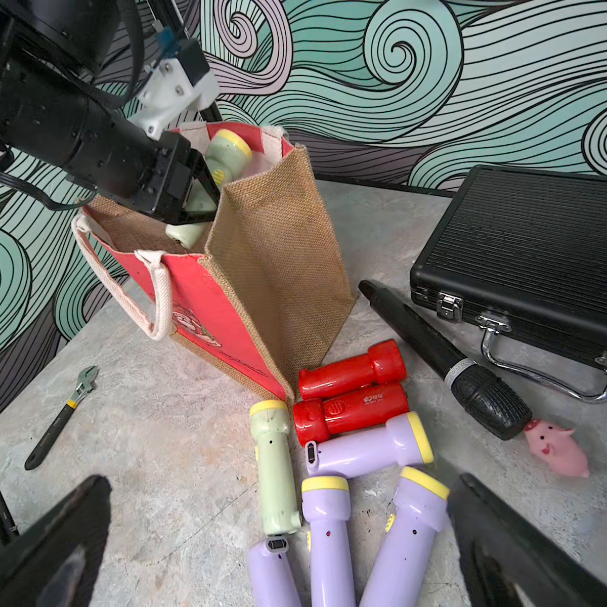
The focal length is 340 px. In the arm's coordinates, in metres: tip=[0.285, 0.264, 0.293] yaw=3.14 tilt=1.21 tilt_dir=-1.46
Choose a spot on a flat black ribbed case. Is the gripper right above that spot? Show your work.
Flat black ribbed case: at (592, 263)
Spot straight below the gripper: (371, 586)
Error right in the picture ≈ 0.265 m
Error up in the picture ≈ 0.227 m
Picture right, in the arm's axes = (cos(yaw), sin(yaw)) = (cos(3.14), sin(3.14)) = (-1.000, 0.002)
Picture up, in the arm's axes = (-sin(yaw), cos(yaw)) = (-0.002, -1.000)
Move = error right × picture right + error up × picture up = 0.265 × (-1.000, 0.002) + 0.227 × (-0.002, -1.000) = (-0.265, -0.226) m
New position = tip + move = (0.285, 0.264) + (-0.265, -0.226) = (0.020, 0.038) m
Length of the move = √((-0.265)² + (-0.226)²) = 0.348 m
Lined up (within 0.02 m)? 0.348 ≥ 0.02, so no
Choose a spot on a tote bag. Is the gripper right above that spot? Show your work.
Tote bag: at (197, 294)
Spot straight below the gripper: (371, 586)
Error right in the picture ≈ -0.102 m
Error up in the picture ≈ 0.184 m
Picture right, in the arm's axes = (cos(yaw), sin(yaw)) = (cos(3.14), sin(3.14)) = (-1.000, 0.002)
Picture up, in the arm's axes = (-sin(yaw), cos(yaw)) = (-0.002, -1.000)
Move = error right × picture right + error up × picture up = -0.102 × (-1.000, 0.002) + 0.184 × (-0.002, -1.000) = (0.102, -0.184) m
New position = tip + move = (0.285, 0.264) + (0.102, -0.184) = (0.387, 0.080) m
Length of the move = √(0.102² + (-0.184)²) = 0.210 m
Lined up (within 0.02 m)? 0.210 ≥ 0.02, so no
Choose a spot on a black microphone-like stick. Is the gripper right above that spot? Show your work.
Black microphone-like stick: at (433, 347)
Spot straight below the gripper: (371, 586)
Error right in the picture ≈ 0.105 m
Error up in the picture ≈ 0.189 m
Picture right, in the arm's axes = (cos(yaw), sin(yaw)) = (cos(3.14), sin(3.14)) = (-1.000, 0.002)
Picture up, in the arm's axes = (-sin(yaw), cos(yaw)) = (-0.002, -1.000)
Move = error right × picture right + error up × picture up = 0.105 × (-1.000, 0.002) + 0.189 × (-0.002, -1.000) = (-0.105, -0.189) m
New position = tip + move = (0.285, 0.264) + (-0.105, -0.189) = (0.180, 0.075) m
Length of the move = √((-0.105)² + (-0.189)²) = 0.216 m
Lined up (within 0.02 m)? 0.216 ≥ 0.02, so no
